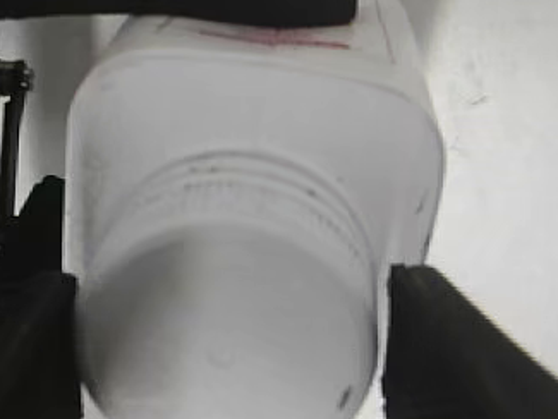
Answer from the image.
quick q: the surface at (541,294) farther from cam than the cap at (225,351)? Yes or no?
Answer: yes
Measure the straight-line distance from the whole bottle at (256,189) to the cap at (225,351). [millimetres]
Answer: 21 mm
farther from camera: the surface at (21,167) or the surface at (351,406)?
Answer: the surface at (21,167)
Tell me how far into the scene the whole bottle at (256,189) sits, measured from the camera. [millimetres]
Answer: 109 mm
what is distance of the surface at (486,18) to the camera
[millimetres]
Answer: 205 mm
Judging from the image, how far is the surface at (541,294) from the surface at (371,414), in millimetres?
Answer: 65 mm
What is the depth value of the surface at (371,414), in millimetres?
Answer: 265 mm
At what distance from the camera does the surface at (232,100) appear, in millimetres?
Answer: 123 mm
